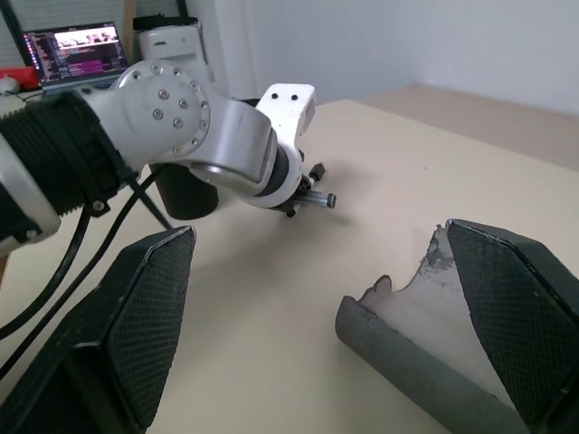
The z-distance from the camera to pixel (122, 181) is 20 cm.
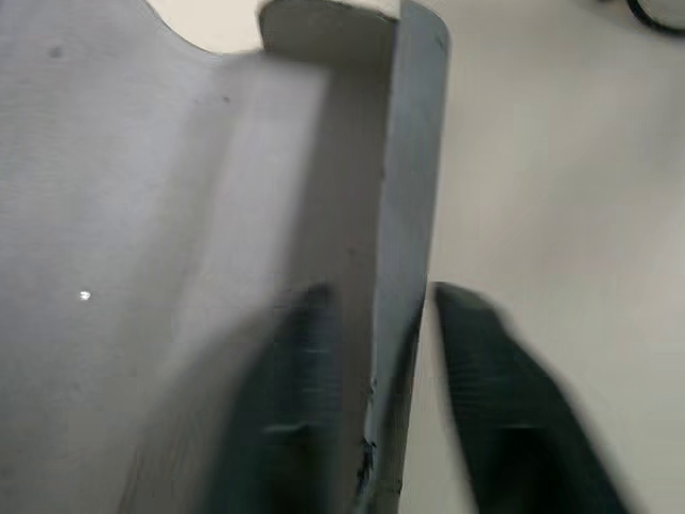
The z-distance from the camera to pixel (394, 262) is 9 cm.
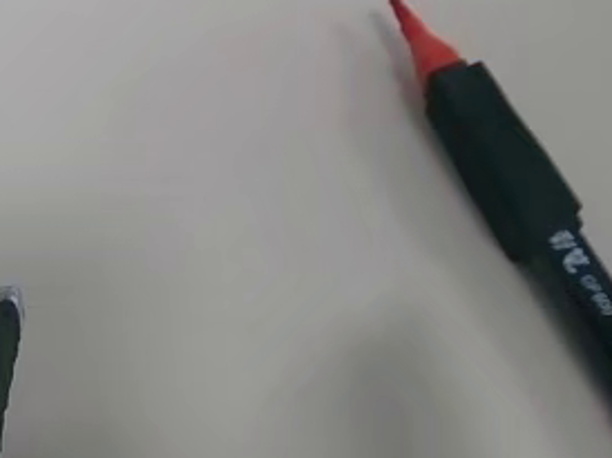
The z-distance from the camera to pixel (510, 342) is 16 cm.
